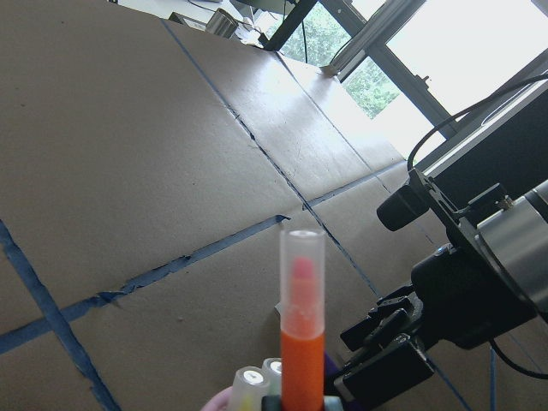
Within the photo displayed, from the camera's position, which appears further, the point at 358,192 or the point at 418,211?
the point at 358,192

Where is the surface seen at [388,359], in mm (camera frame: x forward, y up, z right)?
(281, -107, 80)

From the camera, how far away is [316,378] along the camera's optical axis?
4.96 inches

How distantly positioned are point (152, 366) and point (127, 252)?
92mm

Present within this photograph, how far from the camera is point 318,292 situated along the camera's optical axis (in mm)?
127

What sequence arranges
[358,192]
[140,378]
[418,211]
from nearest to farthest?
[140,378] < [418,211] < [358,192]

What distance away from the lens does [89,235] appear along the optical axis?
303 millimetres

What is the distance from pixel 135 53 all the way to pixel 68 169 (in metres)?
0.265

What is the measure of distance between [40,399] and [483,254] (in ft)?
0.935

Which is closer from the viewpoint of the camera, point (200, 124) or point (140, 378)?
point (140, 378)

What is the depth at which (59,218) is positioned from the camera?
0.967 ft

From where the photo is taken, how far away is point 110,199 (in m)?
0.340

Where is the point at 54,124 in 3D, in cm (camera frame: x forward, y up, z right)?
(35.0, 7.3, -19.4)

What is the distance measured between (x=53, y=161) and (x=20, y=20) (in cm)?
19.4

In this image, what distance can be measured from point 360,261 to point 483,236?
1.042ft

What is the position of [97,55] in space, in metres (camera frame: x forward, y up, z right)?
(0.464, 0.178, -0.207)

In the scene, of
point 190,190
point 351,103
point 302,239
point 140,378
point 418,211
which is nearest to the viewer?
point 302,239

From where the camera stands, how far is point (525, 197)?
28.0 cm

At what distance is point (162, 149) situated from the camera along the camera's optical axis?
1.426 ft

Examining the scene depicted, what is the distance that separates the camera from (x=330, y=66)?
4.316 feet

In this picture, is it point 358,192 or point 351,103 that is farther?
point 351,103

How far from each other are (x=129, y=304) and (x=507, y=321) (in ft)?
0.872

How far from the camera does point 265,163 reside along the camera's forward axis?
582mm
